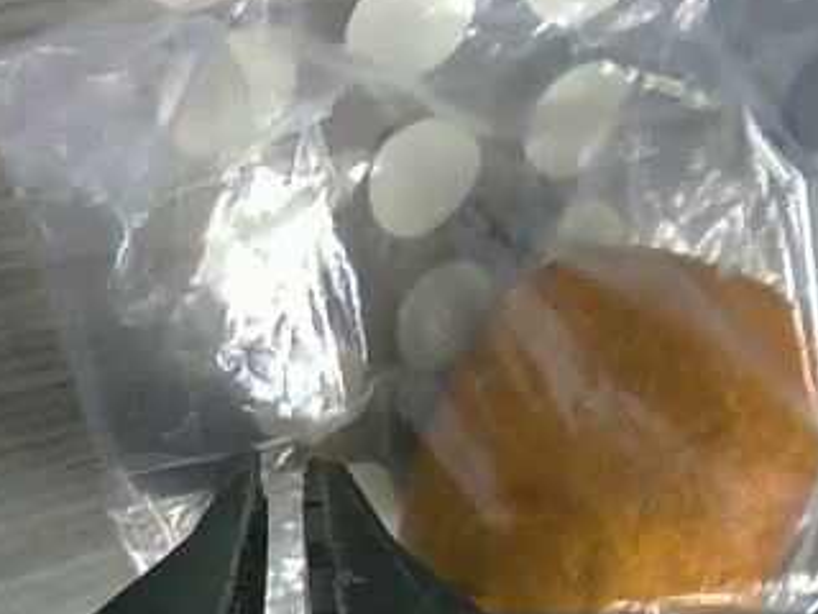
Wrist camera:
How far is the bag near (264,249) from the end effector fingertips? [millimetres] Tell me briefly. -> It measures 36 mm.
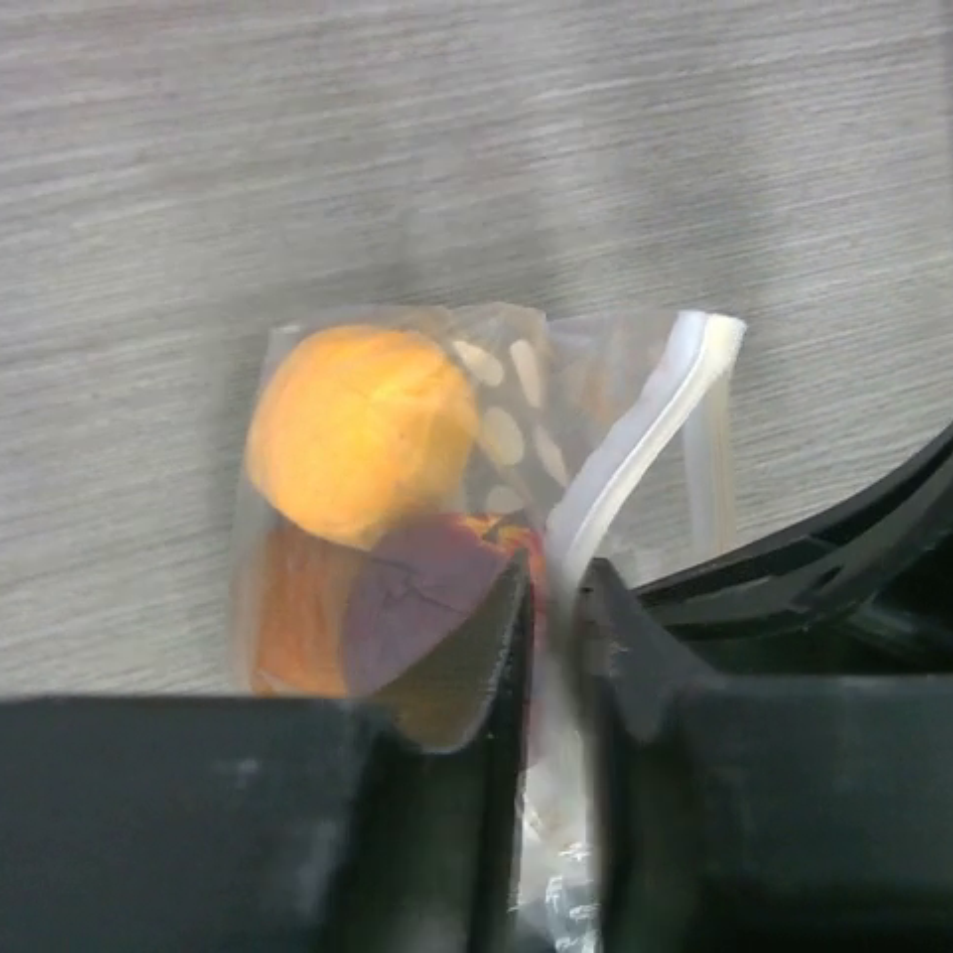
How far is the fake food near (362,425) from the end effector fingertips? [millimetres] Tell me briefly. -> It measures 84 mm.
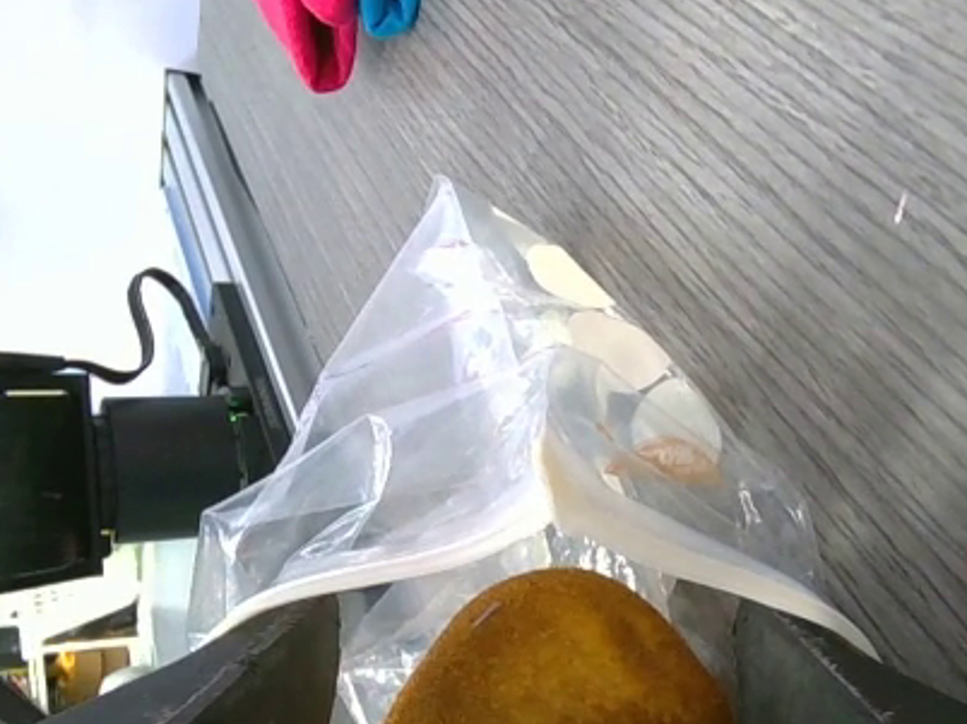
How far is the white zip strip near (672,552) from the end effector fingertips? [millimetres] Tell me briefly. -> It measures 38 mm.
